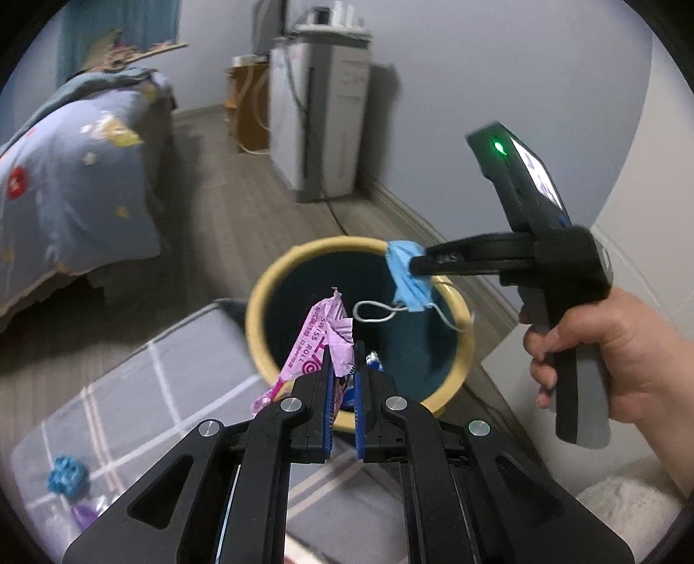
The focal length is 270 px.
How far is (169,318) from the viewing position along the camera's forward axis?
1.772 feet

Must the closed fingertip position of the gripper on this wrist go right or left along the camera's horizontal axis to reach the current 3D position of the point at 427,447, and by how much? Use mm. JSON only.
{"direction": "right", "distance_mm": 21}

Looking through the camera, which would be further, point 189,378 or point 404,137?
point 404,137

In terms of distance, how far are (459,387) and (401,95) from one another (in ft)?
2.65

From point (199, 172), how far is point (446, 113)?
1092 millimetres

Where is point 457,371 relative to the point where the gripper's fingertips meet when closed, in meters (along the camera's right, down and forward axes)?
(0.116, 0.054, 0.123)

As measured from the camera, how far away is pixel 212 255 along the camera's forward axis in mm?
695

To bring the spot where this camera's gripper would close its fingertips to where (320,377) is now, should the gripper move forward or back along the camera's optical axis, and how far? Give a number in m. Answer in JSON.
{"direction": "back", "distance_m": 0.032}

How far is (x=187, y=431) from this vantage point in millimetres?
206

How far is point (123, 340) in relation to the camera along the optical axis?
473 mm

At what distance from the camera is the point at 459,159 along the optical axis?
0.59m

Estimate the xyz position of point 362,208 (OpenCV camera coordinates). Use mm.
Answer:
(55, -279, 932)

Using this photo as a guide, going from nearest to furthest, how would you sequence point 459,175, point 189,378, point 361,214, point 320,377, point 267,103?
point 320,377, point 189,378, point 459,175, point 361,214, point 267,103

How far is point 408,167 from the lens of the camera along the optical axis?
0.77 m

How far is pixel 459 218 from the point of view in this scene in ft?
2.17

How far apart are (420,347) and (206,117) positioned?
2704mm

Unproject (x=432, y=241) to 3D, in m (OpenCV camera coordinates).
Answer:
(0.255, -0.136, 0.771)

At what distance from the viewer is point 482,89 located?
0.43m

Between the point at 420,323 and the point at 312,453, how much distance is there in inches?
13.54

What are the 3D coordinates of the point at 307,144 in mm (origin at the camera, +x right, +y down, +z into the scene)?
(-128, -452, 757)

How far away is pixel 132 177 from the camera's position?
13.74 inches

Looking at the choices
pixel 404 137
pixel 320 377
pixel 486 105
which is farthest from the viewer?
pixel 404 137

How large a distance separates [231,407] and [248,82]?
4.524 feet

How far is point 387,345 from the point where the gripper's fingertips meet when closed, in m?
0.36

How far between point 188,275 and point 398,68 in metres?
0.87

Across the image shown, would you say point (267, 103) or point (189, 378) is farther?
point (267, 103)
